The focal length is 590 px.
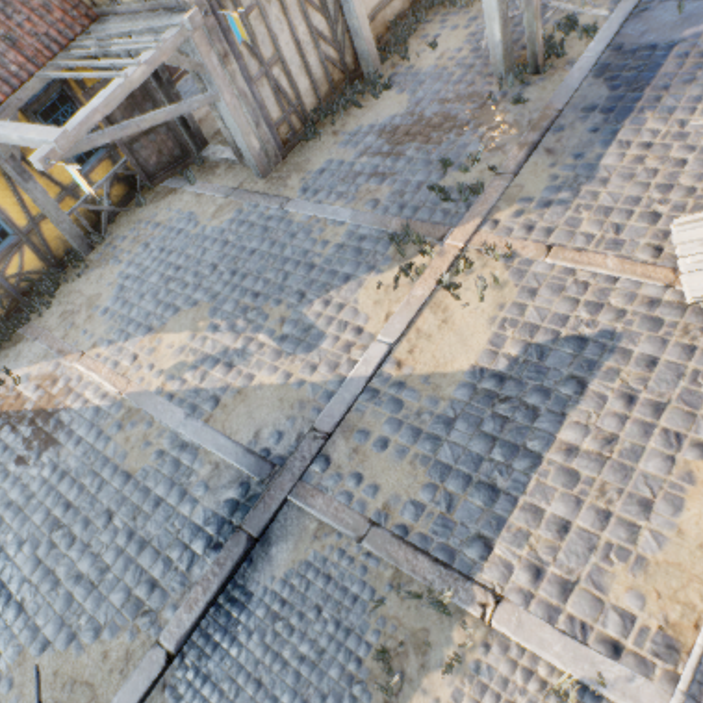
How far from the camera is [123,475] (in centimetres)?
762

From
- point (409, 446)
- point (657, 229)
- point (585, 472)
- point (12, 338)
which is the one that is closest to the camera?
point (585, 472)

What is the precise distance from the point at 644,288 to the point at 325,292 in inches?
156

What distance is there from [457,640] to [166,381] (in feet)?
17.4

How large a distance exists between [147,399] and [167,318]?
1.60 m

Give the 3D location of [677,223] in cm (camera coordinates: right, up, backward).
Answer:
(366, 143, -715)

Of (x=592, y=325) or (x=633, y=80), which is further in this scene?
(x=633, y=80)

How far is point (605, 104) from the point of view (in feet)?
29.6

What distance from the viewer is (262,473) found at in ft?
22.8

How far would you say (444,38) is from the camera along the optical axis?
11795mm

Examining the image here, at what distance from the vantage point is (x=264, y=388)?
25.5 ft

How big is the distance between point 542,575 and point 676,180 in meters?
5.20

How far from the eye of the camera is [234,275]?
9461mm

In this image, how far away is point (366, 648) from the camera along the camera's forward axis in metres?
5.44

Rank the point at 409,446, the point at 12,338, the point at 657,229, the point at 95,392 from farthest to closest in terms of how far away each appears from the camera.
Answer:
the point at 12,338 → the point at 95,392 → the point at 657,229 → the point at 409,446

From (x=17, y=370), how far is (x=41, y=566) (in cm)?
411

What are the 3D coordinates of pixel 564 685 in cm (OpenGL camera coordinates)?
(166, -265, -475)

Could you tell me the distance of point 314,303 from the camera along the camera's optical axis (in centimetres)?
846

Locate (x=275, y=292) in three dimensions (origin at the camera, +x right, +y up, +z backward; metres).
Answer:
(-1.18, 0.87, -8.88)

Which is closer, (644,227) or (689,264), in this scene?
(689,264)

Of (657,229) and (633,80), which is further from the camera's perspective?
(633,80)

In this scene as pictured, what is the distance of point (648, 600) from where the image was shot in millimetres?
5017

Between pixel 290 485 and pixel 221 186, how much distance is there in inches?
267
